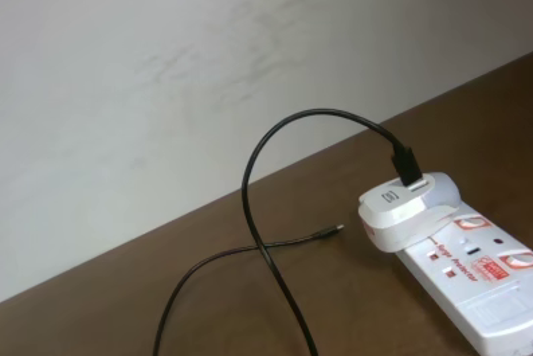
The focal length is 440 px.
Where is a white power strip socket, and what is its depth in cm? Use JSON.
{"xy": [510, 300], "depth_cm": 25.4}
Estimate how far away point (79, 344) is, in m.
0.473
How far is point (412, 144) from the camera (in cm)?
50.9
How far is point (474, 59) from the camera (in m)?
0.568
